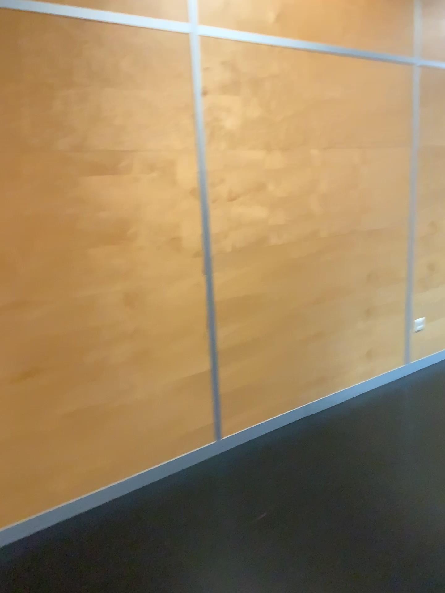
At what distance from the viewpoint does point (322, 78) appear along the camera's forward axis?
2.72 metres

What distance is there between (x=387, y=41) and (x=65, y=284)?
2414 millimetres

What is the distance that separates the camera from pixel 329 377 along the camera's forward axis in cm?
312

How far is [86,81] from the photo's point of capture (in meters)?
1.96

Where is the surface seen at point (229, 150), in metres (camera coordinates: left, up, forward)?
(-0.04, 0.69, 2.43)

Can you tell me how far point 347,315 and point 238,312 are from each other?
889mm

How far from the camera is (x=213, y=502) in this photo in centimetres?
223

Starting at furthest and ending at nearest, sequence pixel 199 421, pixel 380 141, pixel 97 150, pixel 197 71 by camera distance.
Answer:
pixel 380 141 → pixel 199 421 → pixel 197 71 → pixel 97 150

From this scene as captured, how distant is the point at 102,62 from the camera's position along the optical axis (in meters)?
1.99

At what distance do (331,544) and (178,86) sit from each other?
6.65ft

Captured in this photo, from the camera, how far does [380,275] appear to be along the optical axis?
3293mm

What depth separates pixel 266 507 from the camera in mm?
2180

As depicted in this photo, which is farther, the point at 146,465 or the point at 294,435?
the point at 294,435

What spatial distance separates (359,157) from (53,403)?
7.27ft

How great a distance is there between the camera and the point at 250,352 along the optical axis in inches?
106

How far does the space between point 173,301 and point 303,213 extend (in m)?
0.95

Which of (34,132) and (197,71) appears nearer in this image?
(34,132)

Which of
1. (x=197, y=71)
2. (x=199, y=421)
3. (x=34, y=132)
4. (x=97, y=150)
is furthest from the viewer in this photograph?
(x=199, y=421)

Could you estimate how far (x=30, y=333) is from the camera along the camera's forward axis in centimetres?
197

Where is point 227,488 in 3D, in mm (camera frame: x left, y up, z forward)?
(-27, -941, 2338)

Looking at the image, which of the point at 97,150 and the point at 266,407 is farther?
the point at 266,407

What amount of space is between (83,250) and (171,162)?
577 millimetres

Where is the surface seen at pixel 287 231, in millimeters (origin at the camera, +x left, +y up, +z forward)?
(-365, 323, 2734)
